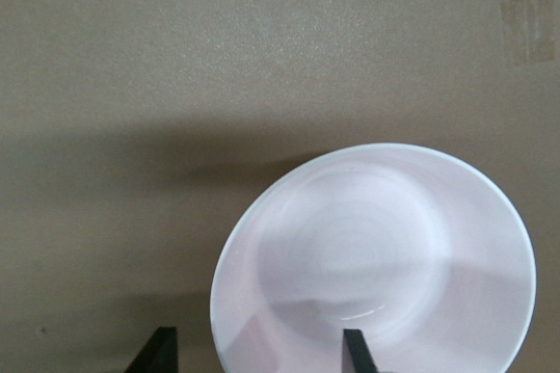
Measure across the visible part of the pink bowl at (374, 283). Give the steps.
Real span ≈ 12.1 cm
Edge pixels: (212, 329), (529, 239)
Span in the image = sqrt((529 - 212)^2 + (329 - 239)^2) = 330 px
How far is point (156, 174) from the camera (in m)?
0.169
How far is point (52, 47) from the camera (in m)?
0.152
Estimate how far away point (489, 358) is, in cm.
15.9
